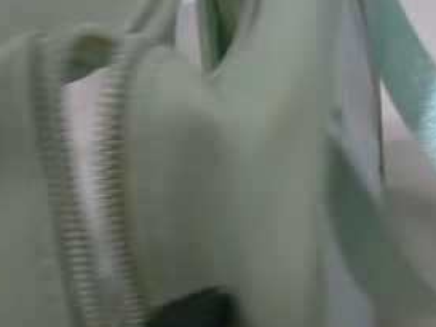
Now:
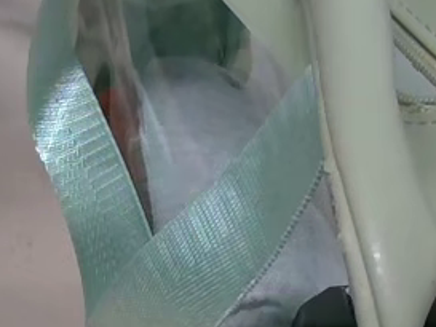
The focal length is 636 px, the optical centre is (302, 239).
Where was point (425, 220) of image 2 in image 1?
moved
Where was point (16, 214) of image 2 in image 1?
out of view
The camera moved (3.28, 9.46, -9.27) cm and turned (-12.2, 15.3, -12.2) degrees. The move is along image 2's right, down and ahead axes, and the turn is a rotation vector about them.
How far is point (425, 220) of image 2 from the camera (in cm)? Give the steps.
Match in image 1: it moved, so can't triangulate
Estimated depth ≈ 7.8 cm
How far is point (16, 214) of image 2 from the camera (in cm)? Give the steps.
Match in image 1: out of view, so can't triangulate
Estimated depth ≈ 26.1 cm
